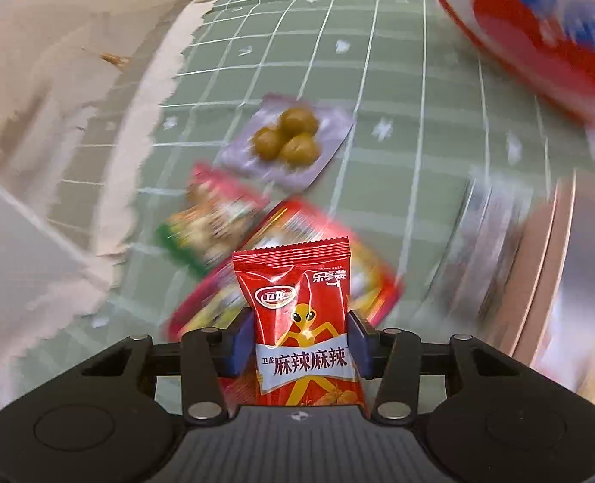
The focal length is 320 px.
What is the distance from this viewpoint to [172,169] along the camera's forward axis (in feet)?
0.837

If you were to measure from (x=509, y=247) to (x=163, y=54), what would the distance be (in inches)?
15.69

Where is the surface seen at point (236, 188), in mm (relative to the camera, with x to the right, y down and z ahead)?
(-41, -35, 210)

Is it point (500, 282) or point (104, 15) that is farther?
point (104, 15)

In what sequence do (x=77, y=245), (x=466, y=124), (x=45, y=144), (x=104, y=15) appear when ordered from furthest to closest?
(x=45, y=144) > (x=104, y=15) > (x=77, y=245) > (x=466, y=124)

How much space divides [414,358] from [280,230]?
0.441 feet

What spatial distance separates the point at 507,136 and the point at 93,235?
34.9 cm

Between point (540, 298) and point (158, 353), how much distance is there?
0.466 feet

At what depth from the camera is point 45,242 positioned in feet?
0.719

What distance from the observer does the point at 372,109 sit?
222 mm

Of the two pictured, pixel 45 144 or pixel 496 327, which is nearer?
pixel 496 327

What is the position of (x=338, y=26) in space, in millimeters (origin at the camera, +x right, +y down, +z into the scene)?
(40, -211, 263)

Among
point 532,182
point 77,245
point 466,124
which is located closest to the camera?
point 532,182

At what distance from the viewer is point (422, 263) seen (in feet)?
0.590

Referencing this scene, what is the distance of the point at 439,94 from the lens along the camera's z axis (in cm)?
21.2

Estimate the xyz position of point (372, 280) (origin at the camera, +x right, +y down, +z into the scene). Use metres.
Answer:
(0.043, 0.022, 0.178)

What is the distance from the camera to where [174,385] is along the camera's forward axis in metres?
0.192

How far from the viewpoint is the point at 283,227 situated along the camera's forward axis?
19.9 cm

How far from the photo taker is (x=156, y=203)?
24.8 centimetres

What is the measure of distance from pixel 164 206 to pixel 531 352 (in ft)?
0.846

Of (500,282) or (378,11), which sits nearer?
(500,282)

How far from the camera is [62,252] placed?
231 millimetres

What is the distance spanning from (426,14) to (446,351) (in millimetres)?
315
